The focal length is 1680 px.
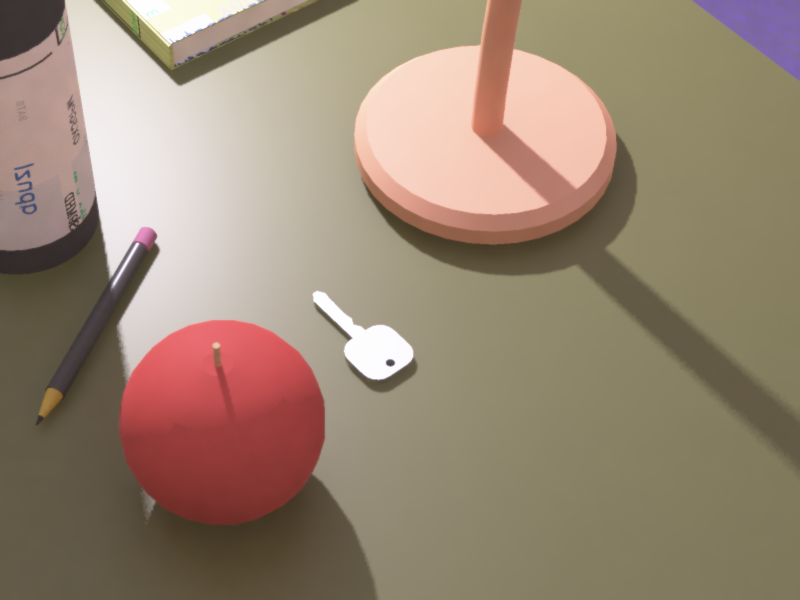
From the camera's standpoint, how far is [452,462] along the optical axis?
2.084 ft

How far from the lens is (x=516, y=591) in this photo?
0.600m

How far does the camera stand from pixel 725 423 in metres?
0.650

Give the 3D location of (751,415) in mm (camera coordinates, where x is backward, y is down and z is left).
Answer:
(-653, 45, -137)

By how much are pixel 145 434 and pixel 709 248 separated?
0.867ft

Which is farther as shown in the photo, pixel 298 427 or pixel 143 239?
pixel 143 239

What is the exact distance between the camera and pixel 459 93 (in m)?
0.739

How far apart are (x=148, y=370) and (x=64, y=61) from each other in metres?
0.129

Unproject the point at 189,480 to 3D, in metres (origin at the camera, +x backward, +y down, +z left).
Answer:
(-0.572, 0.061, 0.072)

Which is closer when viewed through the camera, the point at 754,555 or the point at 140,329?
the point at 754,555

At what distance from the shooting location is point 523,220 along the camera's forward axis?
27.37 inches

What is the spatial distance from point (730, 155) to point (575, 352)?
0.446ft

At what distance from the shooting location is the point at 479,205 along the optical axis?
0.696m

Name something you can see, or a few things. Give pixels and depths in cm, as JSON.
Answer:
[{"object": "pen", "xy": [97, 321], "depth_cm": 66.5}]

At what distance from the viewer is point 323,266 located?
2.285 ft

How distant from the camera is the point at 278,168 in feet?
2.401

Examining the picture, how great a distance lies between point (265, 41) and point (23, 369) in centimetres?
21.2

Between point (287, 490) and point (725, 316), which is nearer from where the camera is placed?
point (287, 490)
